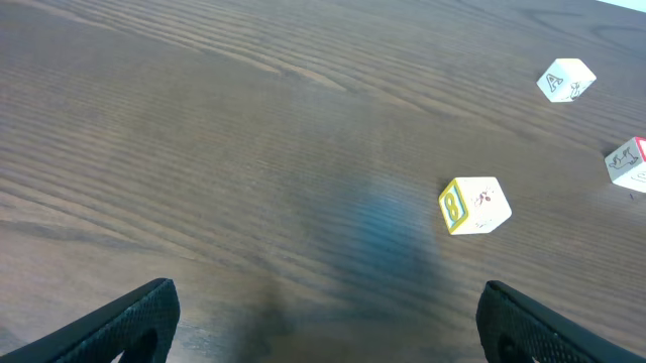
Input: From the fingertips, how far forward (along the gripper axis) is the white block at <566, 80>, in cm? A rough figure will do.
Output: 25
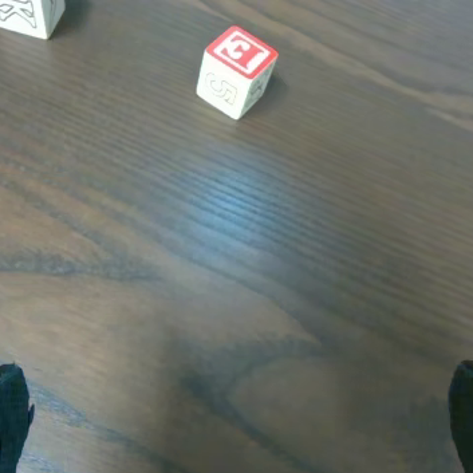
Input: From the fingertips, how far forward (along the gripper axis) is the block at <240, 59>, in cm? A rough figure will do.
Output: 17
